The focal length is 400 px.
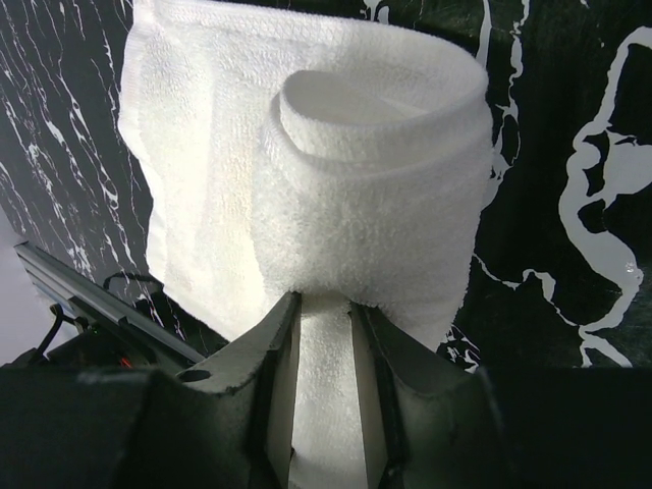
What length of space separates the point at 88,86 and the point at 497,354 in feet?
0.95

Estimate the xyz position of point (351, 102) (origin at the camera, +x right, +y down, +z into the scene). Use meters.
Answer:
(0.006, -0.042, 0.113)

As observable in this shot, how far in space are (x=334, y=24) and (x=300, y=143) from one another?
42 millimetres

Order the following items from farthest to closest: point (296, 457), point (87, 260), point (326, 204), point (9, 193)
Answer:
point (9, 193)
point (87, 260)
point (296, 457)
point (326, 204)

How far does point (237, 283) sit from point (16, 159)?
0.38 metres

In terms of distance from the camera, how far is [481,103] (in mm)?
106

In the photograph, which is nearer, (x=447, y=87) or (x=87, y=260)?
(x=447, y=87)

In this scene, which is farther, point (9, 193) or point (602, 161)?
point (9, 193)

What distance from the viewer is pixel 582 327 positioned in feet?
0.43

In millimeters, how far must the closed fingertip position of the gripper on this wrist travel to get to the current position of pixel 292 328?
34

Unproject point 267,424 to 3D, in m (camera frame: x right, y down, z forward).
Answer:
(-0.012, 0.032, 0.073)

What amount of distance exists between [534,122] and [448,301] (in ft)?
0.20

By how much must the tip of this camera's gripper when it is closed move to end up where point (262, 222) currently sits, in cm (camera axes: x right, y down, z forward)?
(-2.1, -2.8, -1.3)

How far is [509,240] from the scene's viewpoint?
13.2 centimetres

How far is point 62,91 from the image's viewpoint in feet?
0.95

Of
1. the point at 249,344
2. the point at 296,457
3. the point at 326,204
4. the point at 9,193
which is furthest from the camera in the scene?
the point at 9,193

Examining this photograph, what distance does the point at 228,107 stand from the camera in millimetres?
167

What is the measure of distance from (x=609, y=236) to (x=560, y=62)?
0.166 ft

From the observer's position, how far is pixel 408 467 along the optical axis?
0.06 meters

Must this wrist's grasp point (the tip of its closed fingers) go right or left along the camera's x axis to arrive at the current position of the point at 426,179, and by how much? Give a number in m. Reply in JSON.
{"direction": "right", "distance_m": 0.028}

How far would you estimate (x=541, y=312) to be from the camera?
0.447 feet

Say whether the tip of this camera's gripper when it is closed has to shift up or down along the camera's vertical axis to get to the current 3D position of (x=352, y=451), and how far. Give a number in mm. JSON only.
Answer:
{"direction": "down", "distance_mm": 67}

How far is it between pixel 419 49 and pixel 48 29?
27.2 cm

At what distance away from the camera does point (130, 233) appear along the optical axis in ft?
1.07

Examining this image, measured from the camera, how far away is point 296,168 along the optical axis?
0.382ft

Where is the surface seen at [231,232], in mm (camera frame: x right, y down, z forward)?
(-49, -8, 199)
